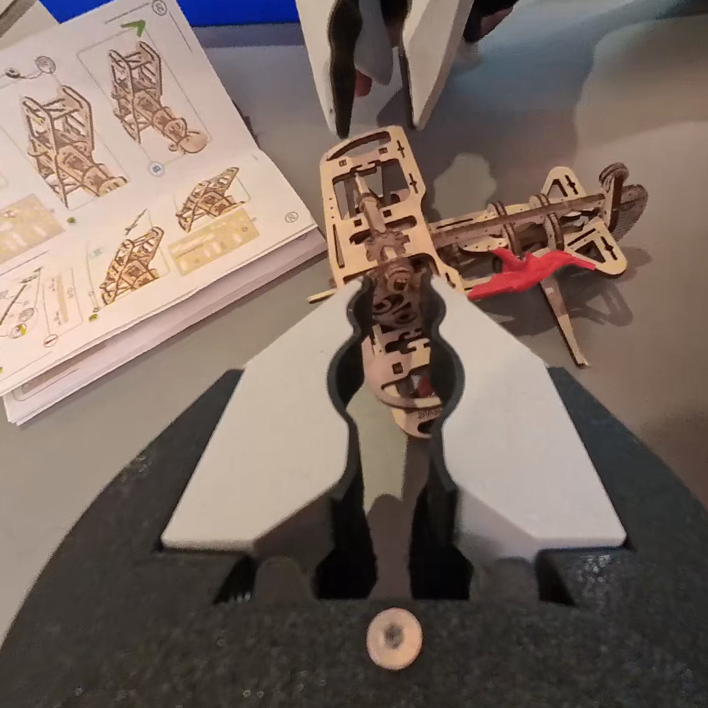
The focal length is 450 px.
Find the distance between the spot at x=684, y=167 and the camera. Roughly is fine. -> That's 0.20 metres.
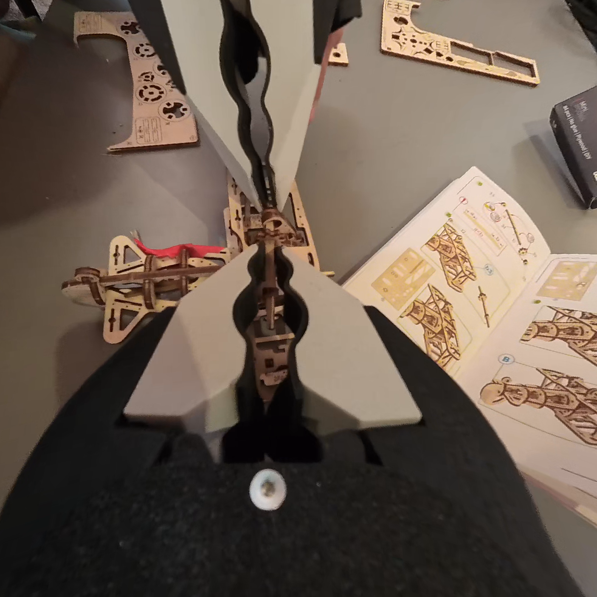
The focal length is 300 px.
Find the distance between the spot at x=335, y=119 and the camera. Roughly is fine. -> That's 0.26 metres.
